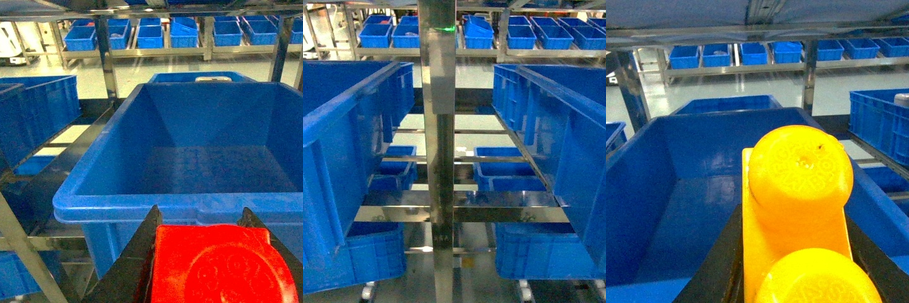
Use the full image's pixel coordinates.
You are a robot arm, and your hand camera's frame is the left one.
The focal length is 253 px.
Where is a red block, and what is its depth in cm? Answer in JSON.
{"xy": [220, 266], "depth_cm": 6.1}
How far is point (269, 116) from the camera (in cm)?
64.2
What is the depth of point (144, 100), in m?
0.58
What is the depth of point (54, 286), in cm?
48.5
